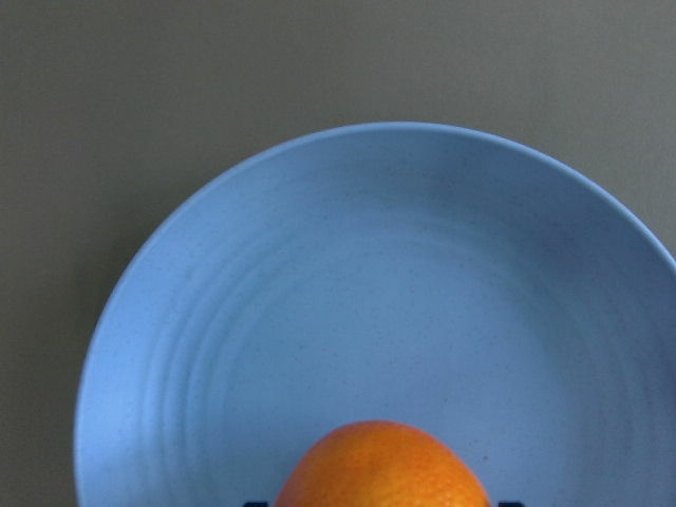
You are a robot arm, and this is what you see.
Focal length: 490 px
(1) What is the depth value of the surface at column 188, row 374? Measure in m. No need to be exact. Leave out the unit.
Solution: 0.18
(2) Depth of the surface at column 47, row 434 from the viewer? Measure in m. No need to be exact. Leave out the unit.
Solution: 0.21
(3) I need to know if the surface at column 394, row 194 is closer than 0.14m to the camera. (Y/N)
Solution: N
